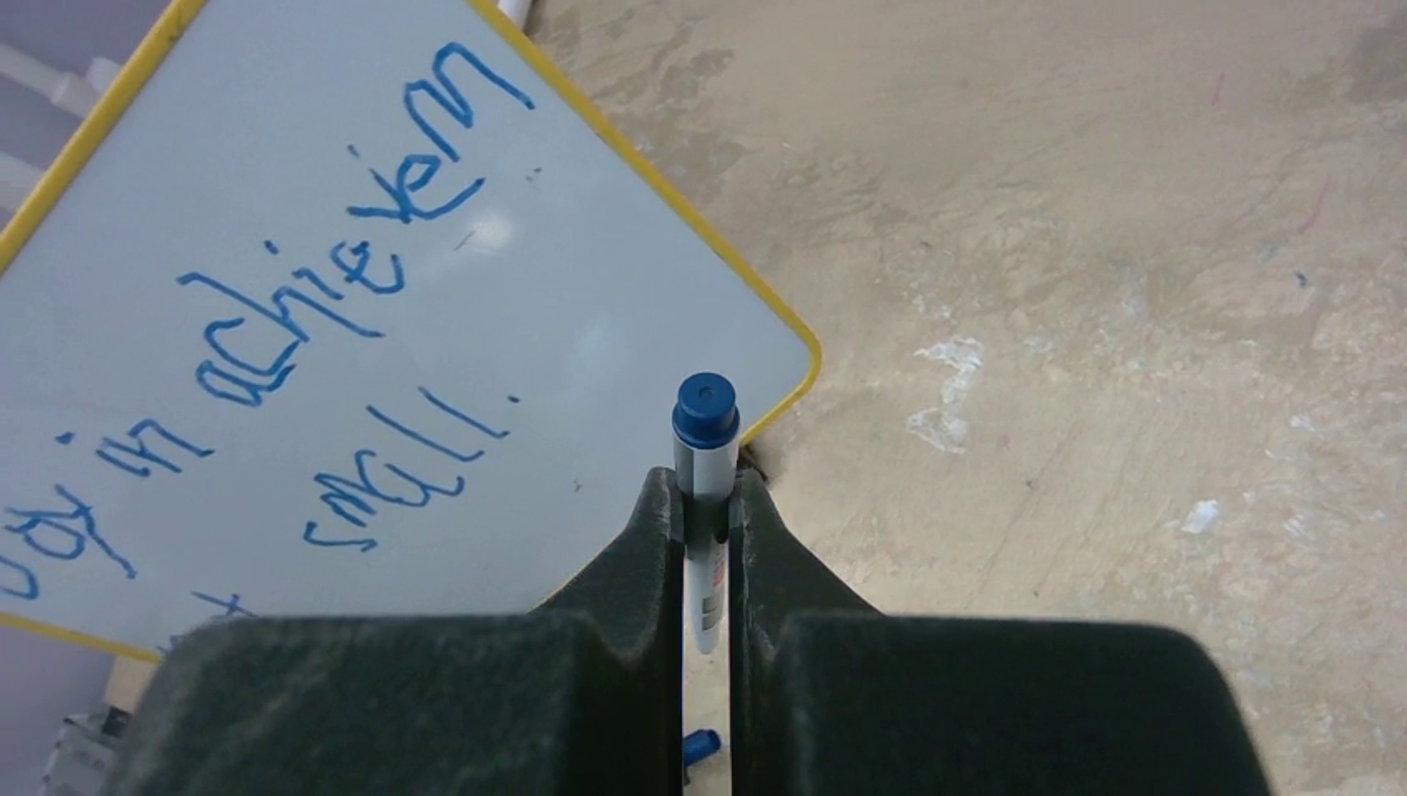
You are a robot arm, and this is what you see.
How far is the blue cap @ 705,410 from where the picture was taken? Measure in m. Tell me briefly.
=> From where the picture was taken, the blue cap @ 705,410 is about 0.110 m away.
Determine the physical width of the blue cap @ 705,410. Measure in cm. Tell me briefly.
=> The real-world width of the blue cap @ 705,410 is close to 1.0 cm.
